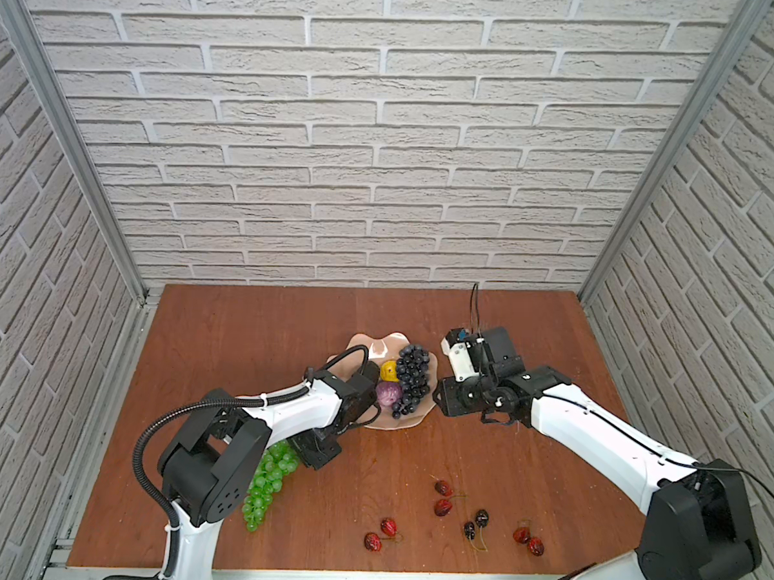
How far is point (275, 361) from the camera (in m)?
1.093
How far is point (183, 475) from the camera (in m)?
0.520
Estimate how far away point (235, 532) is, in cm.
85.2
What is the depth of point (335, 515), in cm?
87.6
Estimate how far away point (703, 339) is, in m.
0.875
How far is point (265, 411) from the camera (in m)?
0.563
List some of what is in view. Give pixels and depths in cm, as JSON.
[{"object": "dark cherry pair", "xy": [482, 517], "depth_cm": 84.9}]
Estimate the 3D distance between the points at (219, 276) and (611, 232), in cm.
99.4
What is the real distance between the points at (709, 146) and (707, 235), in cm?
17.0
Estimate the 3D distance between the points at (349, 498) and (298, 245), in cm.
62.1
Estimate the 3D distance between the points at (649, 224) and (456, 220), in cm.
42.2
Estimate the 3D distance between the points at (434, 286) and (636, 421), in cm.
57.4
